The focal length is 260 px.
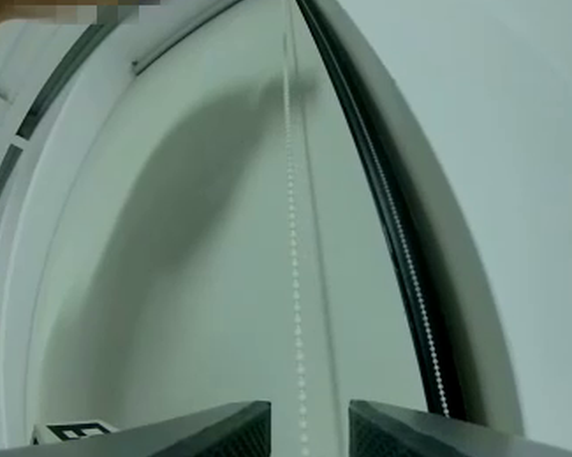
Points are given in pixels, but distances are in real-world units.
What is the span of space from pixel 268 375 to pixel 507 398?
0.184 meters

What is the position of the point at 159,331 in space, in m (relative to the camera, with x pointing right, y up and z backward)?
(-0.155, -0.119, -0.292)

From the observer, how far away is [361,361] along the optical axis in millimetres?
185

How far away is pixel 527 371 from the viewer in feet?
0.212

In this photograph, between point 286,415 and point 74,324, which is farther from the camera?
point 74,324

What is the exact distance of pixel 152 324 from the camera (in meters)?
0.304

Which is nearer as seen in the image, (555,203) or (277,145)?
(555,203)

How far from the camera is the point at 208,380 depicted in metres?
0.230

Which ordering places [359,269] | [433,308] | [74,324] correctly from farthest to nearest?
[74,324], [359,269], [433,308]

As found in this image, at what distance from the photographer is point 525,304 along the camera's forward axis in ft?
0.243

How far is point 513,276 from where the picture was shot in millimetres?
80

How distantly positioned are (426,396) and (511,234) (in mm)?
141

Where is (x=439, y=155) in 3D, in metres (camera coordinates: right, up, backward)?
(0.071, 0.036, -0.114)

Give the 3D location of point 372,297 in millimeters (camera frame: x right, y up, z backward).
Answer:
(71, -56, -205)

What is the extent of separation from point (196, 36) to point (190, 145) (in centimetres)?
79.1

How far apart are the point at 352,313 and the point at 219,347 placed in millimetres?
137

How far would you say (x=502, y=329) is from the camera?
7.6 cm

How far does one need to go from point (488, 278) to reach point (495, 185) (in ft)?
0.137

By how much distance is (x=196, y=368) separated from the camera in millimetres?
244

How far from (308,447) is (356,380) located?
68mm

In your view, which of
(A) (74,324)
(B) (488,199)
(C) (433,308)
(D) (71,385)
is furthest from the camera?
(A) (74,324)

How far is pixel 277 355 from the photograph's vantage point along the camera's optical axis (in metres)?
0.215
